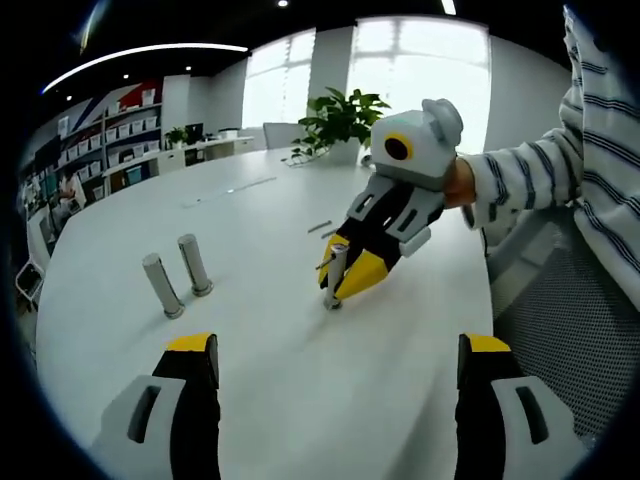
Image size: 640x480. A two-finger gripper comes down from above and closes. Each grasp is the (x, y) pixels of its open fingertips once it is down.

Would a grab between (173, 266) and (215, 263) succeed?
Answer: Yes

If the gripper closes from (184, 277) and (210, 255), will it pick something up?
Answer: Yes

